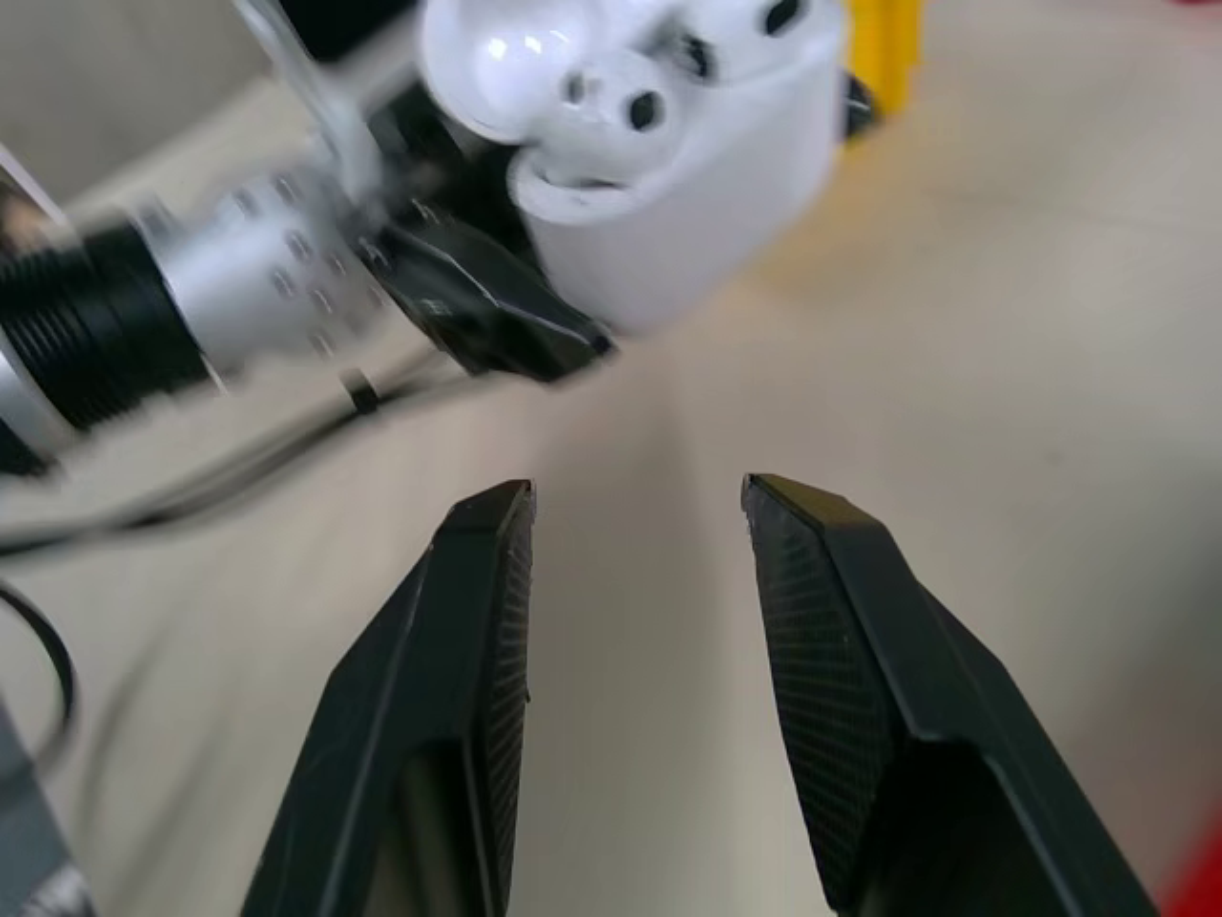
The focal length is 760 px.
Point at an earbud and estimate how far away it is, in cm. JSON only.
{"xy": [613, 128], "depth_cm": 9.5}
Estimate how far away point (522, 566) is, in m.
0.08
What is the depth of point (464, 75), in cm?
11.0
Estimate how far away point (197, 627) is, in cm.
29.0
